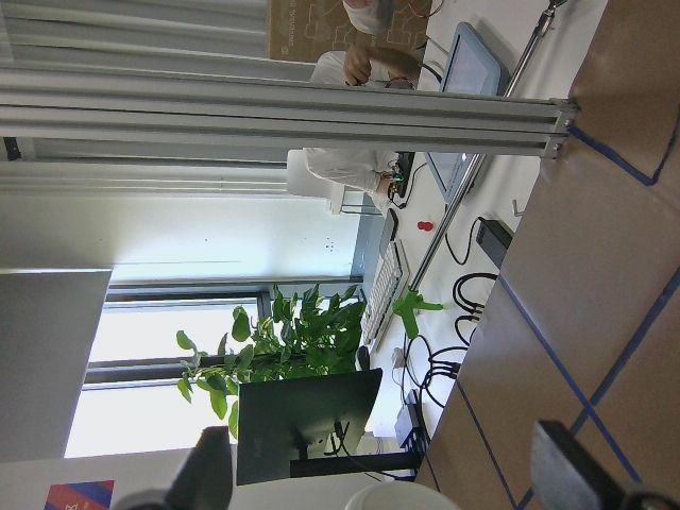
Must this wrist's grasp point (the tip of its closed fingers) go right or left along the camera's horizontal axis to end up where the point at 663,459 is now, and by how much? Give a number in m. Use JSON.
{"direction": "right", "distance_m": 0.293}

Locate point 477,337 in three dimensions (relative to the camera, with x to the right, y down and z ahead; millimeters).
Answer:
(221, 135, 808)

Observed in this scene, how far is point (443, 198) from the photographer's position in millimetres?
1088

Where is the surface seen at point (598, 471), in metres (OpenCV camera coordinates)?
(0.060, 0.050, 0.115)

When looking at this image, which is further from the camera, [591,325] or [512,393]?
[512,393]

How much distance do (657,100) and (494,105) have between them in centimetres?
15.3

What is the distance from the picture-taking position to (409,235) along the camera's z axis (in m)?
1.30

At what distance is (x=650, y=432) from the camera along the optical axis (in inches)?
18.85

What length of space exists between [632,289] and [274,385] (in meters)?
0.72

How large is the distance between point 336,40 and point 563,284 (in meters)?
2.52

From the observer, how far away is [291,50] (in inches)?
108.61

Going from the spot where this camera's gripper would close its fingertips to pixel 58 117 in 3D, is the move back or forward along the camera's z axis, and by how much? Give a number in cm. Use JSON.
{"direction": "forward", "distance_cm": 29.1}

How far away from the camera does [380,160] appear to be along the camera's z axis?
1662 mm

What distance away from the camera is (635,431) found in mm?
497

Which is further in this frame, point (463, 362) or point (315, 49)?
point (315, 49)

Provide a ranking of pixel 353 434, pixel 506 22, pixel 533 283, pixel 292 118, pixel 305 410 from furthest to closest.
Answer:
pixel 353 434 → pixel 305 410 → pixel 506 22 → pixel 533 283 → pixel 292 118

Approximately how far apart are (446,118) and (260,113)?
0.657 feet

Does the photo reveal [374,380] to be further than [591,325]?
Yes

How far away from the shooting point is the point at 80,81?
17.43 inches

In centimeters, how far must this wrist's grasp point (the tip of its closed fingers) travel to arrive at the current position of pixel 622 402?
46.3

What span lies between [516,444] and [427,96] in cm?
50.0

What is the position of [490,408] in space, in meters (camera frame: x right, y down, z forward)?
(0.232, 0.241, 0.775)

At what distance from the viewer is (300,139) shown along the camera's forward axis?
0.52m

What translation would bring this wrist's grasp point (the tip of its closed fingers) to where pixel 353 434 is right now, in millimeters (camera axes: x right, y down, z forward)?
(16, 391, 1079)

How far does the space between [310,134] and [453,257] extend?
23.72 inches

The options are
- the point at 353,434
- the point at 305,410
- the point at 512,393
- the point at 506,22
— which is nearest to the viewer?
the point at 512,393

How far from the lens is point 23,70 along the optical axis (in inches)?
16.85
